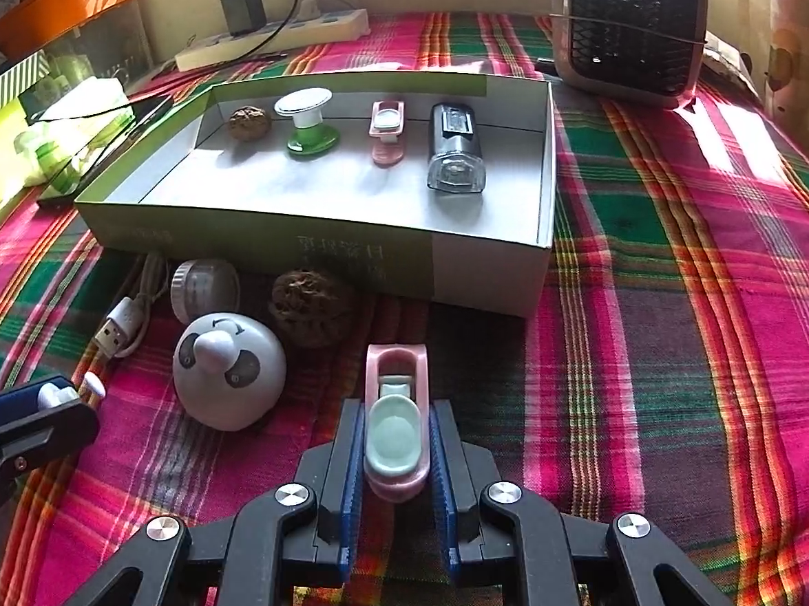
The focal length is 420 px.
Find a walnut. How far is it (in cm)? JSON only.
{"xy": [312, 309], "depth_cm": 13.5}
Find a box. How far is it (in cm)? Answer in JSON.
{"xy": [485, 272], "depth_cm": 13.6}
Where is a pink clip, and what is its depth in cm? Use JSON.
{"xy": [395, 430], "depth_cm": 10.8}
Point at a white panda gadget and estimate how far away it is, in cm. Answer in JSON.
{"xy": [230, 371], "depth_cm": 12.9}
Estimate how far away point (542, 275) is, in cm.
13.1
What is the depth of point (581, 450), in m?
0.117
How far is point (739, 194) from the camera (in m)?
0.187
